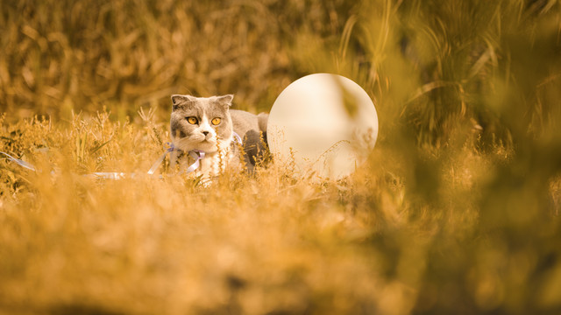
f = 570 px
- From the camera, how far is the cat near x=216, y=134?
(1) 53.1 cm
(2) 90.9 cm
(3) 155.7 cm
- (2)
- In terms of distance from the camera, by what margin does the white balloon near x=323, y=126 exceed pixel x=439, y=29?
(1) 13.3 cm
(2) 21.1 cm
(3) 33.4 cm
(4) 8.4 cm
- (2)
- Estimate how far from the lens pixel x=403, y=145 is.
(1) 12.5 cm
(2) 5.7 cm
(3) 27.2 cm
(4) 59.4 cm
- (4)
